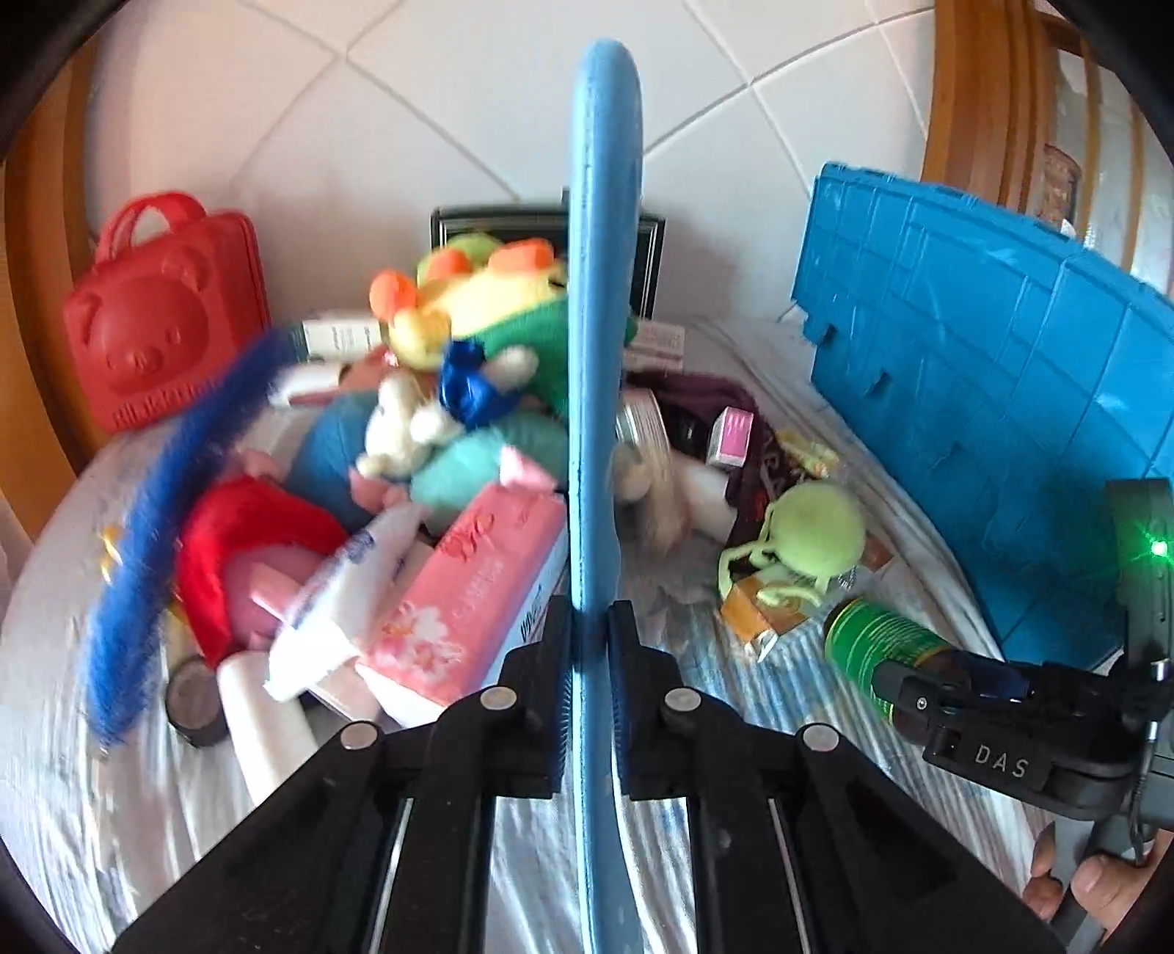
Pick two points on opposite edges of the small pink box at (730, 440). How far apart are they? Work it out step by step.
Actual size ≈ 3.6 cm
Edges: (725, 468), (736, 408)
Apparent size = sqrt((736 - 725)^2 + (468 - 408)^2) = 61 px
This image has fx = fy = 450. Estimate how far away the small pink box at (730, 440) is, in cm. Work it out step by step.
Depth = focal length * actual size / apparent size = 450 * 3.6 / 61 = 26.6 cm
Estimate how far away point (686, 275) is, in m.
0.665
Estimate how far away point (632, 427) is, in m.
0.297
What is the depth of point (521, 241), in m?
0.447
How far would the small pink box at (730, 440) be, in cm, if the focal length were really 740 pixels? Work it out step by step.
Depth = focal length * actual size / apparent size = 740 * 3.6 / 61 = 43.7 cm
